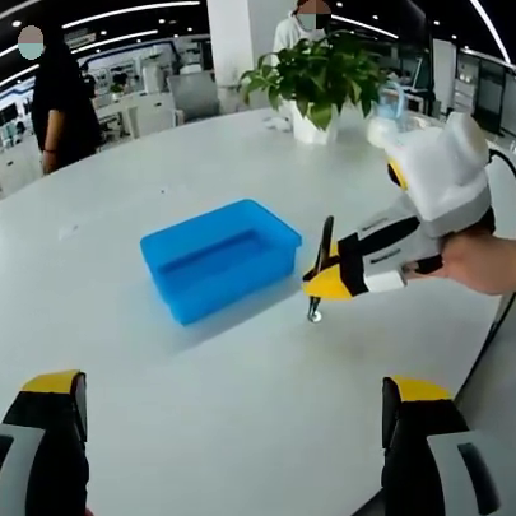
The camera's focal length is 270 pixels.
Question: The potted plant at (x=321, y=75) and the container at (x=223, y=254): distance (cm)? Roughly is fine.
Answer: 47 cm

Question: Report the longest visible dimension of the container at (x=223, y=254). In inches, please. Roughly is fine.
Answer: 7 in

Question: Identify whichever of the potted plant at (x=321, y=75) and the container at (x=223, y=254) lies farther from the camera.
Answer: The potted plant

